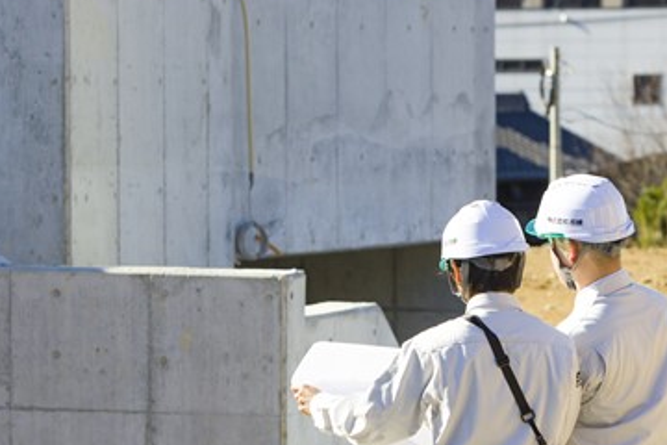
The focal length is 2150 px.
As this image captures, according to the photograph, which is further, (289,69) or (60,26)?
(289,69)

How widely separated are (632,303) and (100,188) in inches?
227

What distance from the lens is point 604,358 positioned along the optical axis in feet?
22.1

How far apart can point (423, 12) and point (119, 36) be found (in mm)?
3818

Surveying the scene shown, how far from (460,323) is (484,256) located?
0.75 feet

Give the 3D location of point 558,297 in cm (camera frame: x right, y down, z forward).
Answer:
(209, 70, 2004)

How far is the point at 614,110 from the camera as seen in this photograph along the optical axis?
66.1 metres

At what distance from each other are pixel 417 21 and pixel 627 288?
8.78 m

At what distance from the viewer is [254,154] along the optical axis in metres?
13.8

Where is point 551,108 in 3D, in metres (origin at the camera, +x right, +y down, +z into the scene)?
(3.33, -1.74, 33.11)

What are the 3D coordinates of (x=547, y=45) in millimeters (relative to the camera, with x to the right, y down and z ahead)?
(6584, -5444, 66571)

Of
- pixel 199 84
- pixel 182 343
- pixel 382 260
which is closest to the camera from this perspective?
pixel 182 343

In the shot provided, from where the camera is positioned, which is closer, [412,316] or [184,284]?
[184,284]

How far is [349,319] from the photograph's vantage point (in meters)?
10.6

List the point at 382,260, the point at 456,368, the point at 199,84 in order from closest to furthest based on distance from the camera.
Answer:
1. the point at 456,368
2. the point at 199,84
3. the point at 382,260

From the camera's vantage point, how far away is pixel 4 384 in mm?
10323

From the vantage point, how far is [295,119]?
14.2 meters

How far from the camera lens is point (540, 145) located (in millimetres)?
51346

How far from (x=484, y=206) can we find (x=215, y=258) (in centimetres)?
671

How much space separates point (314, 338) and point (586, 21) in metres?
57.2

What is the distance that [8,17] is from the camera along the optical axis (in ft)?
38.7

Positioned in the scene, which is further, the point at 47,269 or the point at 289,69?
the point at 289,69

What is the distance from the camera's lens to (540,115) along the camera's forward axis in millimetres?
55809
